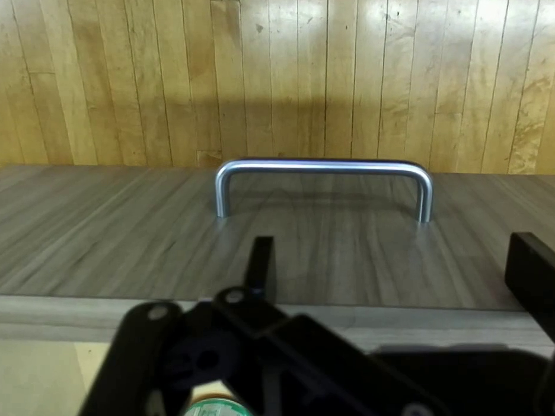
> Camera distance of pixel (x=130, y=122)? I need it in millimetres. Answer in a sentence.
I'd estimate 999 millimeters.
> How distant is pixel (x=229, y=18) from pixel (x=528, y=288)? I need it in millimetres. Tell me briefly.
Straight line: 884 millimeters.
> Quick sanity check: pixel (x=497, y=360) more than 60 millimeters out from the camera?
yes
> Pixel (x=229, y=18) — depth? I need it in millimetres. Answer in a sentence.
I'd say 900 millimeters.
